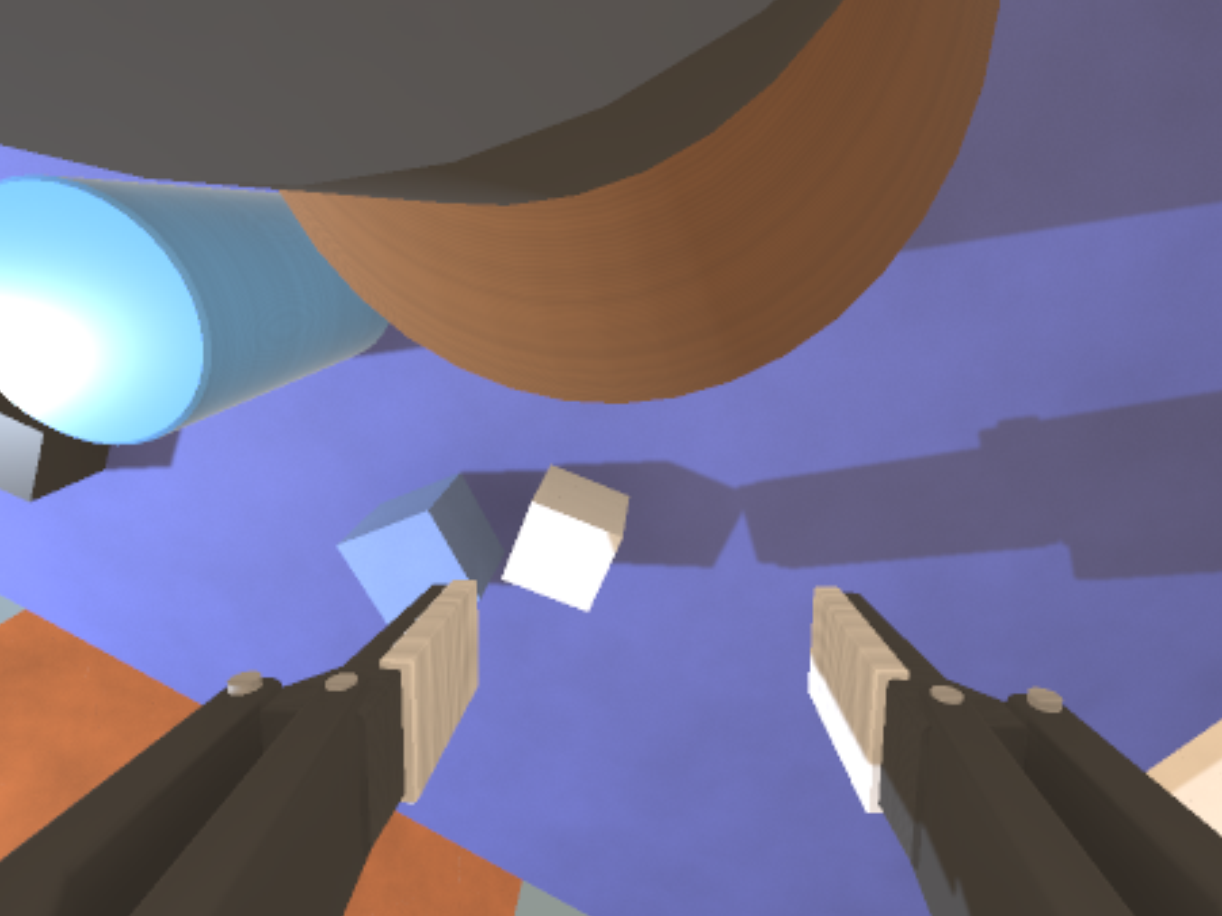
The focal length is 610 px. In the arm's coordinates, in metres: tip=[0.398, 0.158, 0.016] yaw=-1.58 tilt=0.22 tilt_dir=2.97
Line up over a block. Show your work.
Block: pixel (567, 537)
Where the gripper would land: (652, 528)
Gap right in the picture ≈ -0.022 m
Gap up in the picture ≈ 0.011 m
Picture right, in the arm's axes = (cos(yaw), sin(yaw)) = (cos(-1.58), sin(-1.58)) = (-0.009, -1.000)
Picture up, in the arm's axes = (-sin(yaw), cos(yaw)) = (1.000, -0.009)
Move = gap right × picture right + gap up × picture up = -0.022 × (-0.009, -1.000) + 0.011 × (1.000, -0.009) = (0.011, 0.022) m
Target = tip + move = (0.398, 0.158) + (0.011, 0.022) = (0.409, 0.180) m
Distance to move = √(0.011² + 0.022²) = 0.025 m
Lined up before the move (within 0.02 m)? 0.025 ≥ 0.02, so no
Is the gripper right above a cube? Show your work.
Cube: pixel (17, 445)
Where the gripper would land: (652, 528)
Gap right in the picture ≈ -0.177 m
Gap up in the picture ≈ 0.031 m
Picture right, in the arm's axes = (cos(yaw), sin(yaw)) = (cos(-1.58), sin(-1.58)) = (-0.009, -1.000)
Picture up, in the arm's axes = (-sin(yaw), cos(yaw)) = (1.000, -0.009)
Move = gap right × picture right + gap up × picture up = -0.177 × (-0.009, -1.000) + 0.031 × (1.000, -0.009) = (0.033, 0.177) m
Target = tip + move = (0.398, 0.158) + (0.033, 0.177) = (0.431, 0.335) m
Distance to move = √(0.033² + 0.177²) = 0.180 m
Lined up (within 0.02 m)? 0.180 ≥ 0.02, so no
